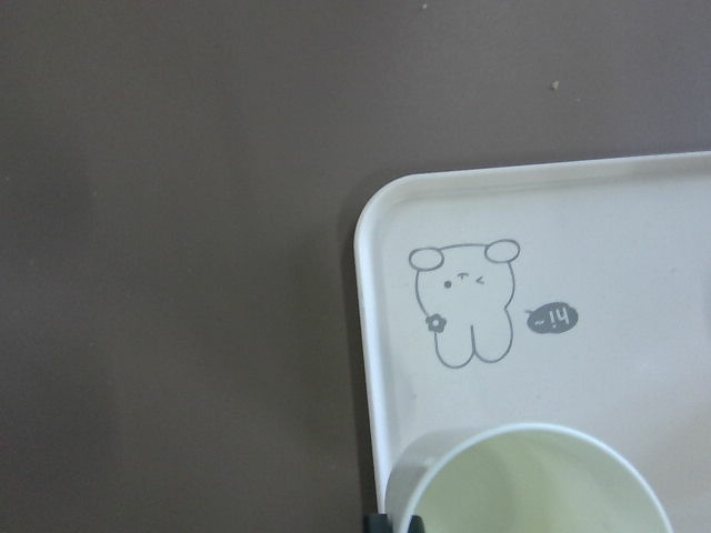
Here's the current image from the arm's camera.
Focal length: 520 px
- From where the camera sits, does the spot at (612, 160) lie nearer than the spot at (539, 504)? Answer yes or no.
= No.
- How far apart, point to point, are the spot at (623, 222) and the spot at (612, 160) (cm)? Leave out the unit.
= 3.4
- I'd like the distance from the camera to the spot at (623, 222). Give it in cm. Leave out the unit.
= 28.0
